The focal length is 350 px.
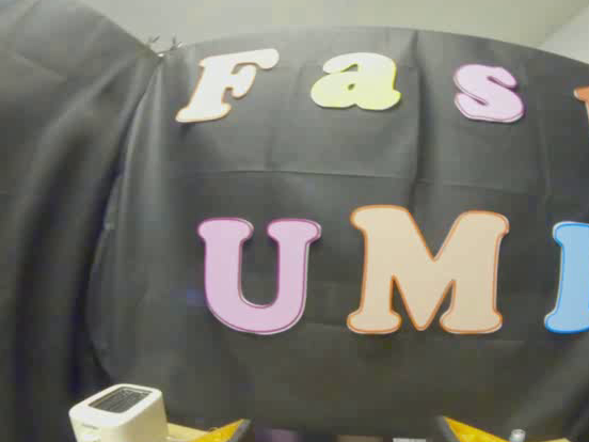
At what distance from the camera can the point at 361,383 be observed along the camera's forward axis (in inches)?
26.27

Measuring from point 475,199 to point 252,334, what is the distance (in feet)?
2.02

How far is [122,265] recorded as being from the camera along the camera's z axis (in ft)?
2.79

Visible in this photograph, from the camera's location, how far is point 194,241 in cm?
83.3

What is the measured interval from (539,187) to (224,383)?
932mm

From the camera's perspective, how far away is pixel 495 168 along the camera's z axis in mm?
719

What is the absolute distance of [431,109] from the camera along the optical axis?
0.79 m

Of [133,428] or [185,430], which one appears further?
[185,430]

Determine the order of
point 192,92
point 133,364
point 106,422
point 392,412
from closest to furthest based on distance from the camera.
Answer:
point 106,422 < point 392,412 < point 133,364 < point 192,92

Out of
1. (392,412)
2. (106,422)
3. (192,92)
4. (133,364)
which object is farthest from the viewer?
(192,92)

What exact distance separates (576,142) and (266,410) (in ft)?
3.69

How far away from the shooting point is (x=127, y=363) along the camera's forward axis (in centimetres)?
80.2

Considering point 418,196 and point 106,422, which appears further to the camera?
point 418,196

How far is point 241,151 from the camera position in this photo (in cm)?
86.5

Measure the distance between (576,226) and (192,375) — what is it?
1035 millimetres

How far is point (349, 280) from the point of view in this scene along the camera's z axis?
2.390 feet

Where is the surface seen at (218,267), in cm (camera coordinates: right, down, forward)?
(-18.1, 11.9, 80.4)

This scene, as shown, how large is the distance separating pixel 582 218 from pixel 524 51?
62.5 centimetres

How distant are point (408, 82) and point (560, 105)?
1.458 ft

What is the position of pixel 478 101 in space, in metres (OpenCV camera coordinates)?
(0.454, -0.384, 0.778)

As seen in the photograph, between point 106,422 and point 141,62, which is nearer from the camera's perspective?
point 106,422

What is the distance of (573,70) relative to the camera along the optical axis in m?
0.74

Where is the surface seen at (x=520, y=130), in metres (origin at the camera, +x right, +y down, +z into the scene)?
(0.547, -0.295, 0.729)
